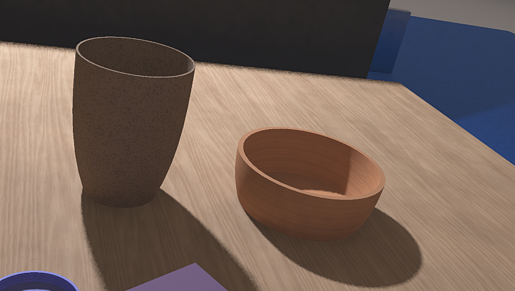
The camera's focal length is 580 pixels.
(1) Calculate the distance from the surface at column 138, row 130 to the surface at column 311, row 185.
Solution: 0.211 m.
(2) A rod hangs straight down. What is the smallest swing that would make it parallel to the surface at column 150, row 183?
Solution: 13 deg.
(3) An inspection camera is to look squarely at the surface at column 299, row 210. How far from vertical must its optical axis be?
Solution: 83 deg.
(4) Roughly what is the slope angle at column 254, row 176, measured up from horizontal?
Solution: 88 deg.
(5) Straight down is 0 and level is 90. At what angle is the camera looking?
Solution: 66 deg.
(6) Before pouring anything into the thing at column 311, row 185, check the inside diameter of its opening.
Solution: 0.127 m.
